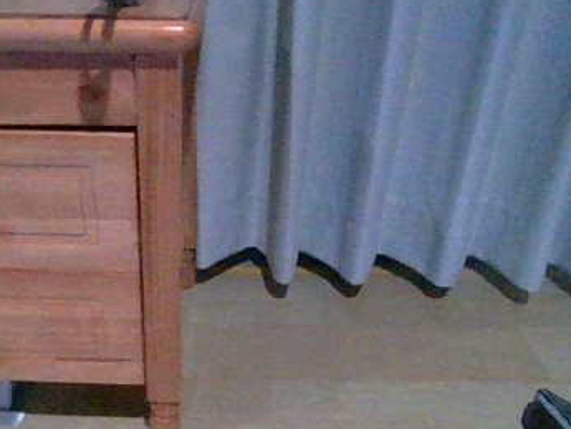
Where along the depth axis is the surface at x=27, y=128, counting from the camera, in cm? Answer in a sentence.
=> The surface at x=27, y=128 lies at roughly 57.1 cm from the camera.
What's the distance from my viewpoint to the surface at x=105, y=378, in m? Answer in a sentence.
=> The camera is separated from the surface at x=105, y=378 by 0.702 m.
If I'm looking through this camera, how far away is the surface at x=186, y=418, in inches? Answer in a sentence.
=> The estimated depth of the surface at x=186, y=418 from the camera is 32.8 in.
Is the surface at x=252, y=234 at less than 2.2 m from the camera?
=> yes
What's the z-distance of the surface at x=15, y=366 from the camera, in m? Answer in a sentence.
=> The surface at x=15, y=366 sits 0.681 m from the camera.
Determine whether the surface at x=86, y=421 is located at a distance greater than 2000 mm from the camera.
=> no
